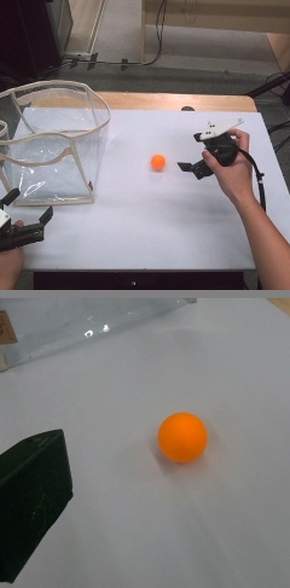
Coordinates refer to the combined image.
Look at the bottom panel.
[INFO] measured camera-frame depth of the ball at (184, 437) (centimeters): 19.6
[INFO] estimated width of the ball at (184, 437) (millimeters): 38
